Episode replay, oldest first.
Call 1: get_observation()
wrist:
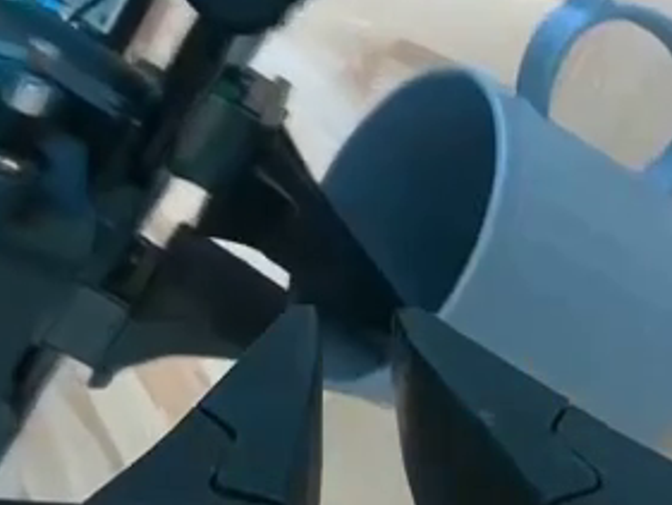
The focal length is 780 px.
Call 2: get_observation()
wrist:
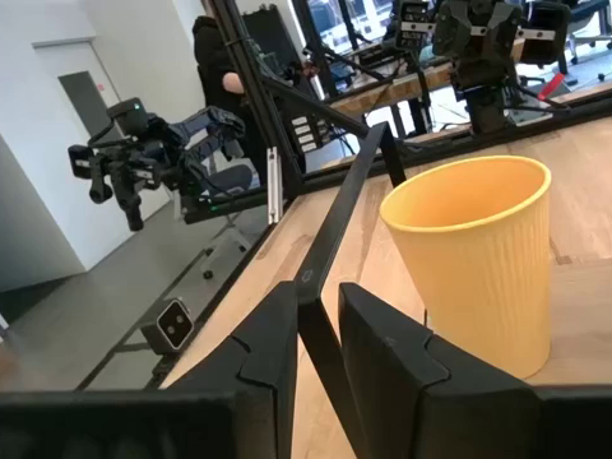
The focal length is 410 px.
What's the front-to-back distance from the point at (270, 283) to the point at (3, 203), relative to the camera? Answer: Approximately 2996 millimetres
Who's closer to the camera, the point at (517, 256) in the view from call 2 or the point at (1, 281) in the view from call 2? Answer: The point at (517, 256) in the view from call 2
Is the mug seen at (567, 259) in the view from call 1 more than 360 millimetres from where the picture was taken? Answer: No
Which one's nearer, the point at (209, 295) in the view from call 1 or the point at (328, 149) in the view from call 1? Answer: The point at (209, 295) in the view from call 1
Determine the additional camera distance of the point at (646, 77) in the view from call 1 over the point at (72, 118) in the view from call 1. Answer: Approximately 94 millimetres
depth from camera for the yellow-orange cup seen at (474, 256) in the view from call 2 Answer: Approximately 185 millimetres
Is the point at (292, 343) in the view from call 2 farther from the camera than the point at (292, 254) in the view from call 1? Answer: No
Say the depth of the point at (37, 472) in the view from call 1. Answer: Approximately 558 millimetres
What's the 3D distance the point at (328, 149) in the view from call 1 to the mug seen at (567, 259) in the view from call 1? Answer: Approximately 270 millimetres
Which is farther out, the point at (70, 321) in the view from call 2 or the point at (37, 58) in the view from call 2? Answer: The point at (37, 58) in the view from call 2
